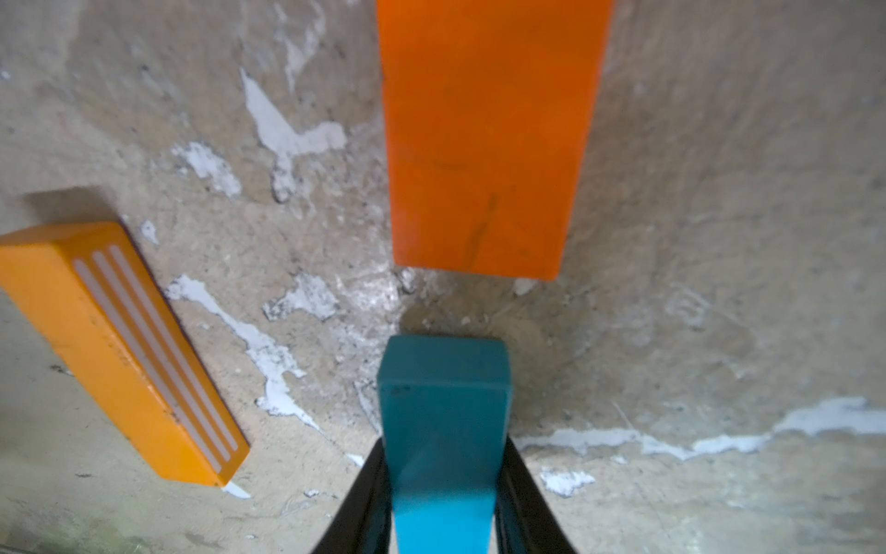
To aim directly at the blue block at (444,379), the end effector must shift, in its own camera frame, up.
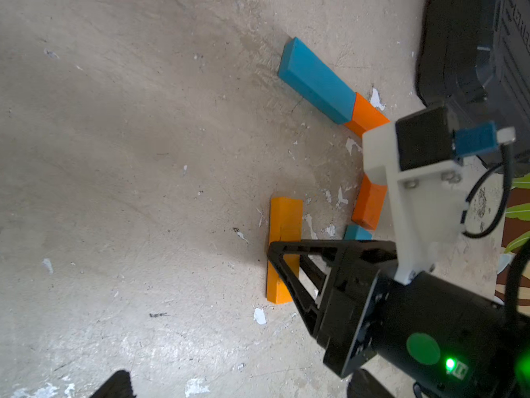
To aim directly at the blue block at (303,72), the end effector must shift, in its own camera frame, up.
